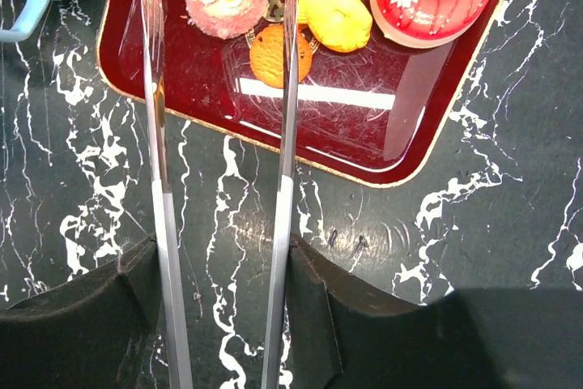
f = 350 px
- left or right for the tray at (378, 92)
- Right
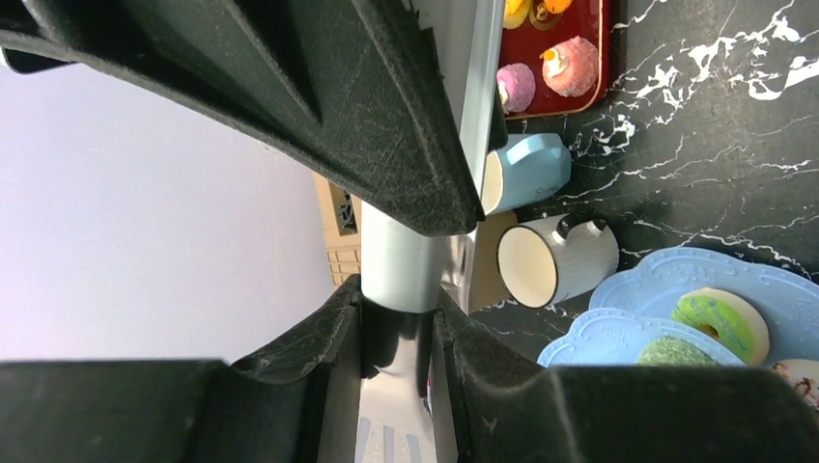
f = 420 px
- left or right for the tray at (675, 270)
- Right
